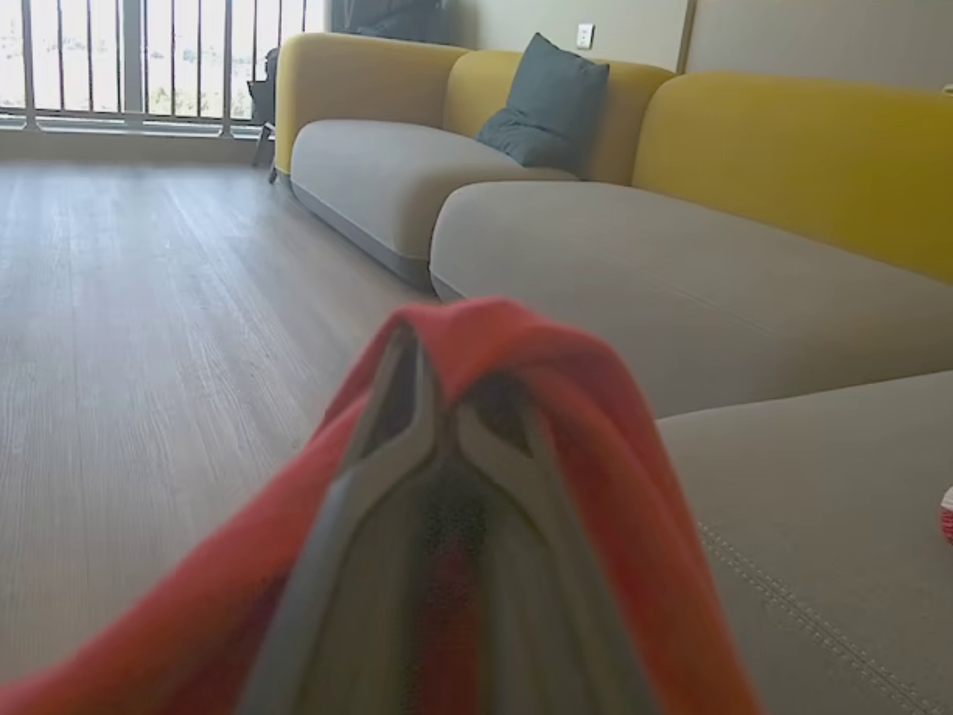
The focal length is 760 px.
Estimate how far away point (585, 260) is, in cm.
125.9
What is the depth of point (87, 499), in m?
1.003
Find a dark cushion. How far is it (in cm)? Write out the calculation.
Pixel: (540, 129)
Edges: (523, 165), (577, 57)
Size in pixels = sqrt((577 - 523)^2 + (165 - 57)^2) = 121 px
Physical size ≈ 31.4 cm
Distance = focal length * physical size / size in pixels = 760 * 31.4 / 121 = 197.2 cm
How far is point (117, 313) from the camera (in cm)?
159.8
